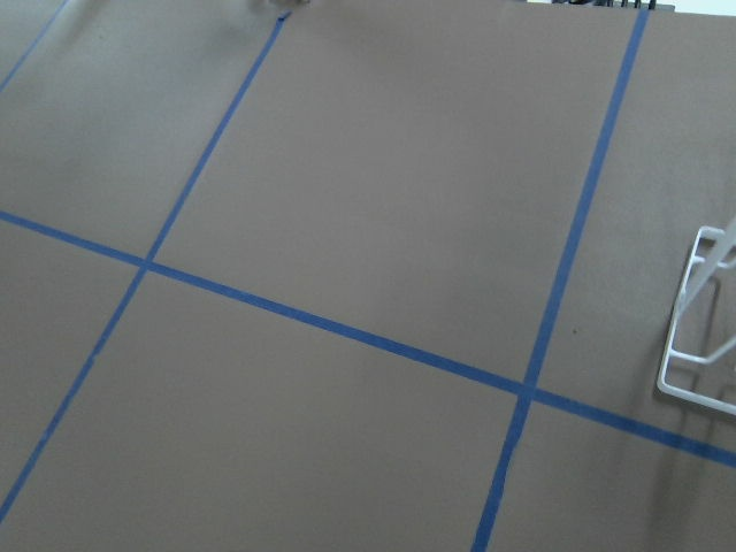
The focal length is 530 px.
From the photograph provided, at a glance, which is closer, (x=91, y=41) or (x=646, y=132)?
(x=646, y=132)

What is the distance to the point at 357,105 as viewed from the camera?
22.45 inches

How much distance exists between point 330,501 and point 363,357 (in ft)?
0.380

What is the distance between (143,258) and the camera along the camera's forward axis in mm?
558

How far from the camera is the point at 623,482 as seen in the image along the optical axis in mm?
365

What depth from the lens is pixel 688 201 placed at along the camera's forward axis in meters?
0.434

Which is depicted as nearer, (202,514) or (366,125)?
(202,514)

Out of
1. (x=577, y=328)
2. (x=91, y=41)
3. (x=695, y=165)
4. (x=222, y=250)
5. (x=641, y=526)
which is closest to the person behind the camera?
(x=641, y=526)

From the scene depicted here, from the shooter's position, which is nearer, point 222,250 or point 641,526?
point 641,526

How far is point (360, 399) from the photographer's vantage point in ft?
1.431

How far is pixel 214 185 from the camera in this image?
0.574 meters

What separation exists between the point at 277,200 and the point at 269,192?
15mm

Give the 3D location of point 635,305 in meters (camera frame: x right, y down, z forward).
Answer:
(0.206, 0.024, 0.411)

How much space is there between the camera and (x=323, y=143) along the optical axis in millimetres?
561

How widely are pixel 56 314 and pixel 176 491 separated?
0.245m

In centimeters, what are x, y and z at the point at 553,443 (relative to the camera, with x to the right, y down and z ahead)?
(13.4, 12.3, 38.6)

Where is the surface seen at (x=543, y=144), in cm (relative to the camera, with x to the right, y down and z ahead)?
(16.1, -12.0, 49.2)

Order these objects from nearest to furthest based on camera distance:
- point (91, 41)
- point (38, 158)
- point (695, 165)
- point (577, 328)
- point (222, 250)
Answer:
point (577, 328) < point (695, 165) < point (222, 250) < point (38, 158) < point (91, 41)

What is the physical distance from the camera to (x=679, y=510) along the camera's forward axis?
13.77 inches

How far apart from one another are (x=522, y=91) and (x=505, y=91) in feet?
0.054

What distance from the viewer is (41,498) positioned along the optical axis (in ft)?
1.544

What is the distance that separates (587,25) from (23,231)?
66.3 centimetres

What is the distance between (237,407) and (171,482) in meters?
0.080
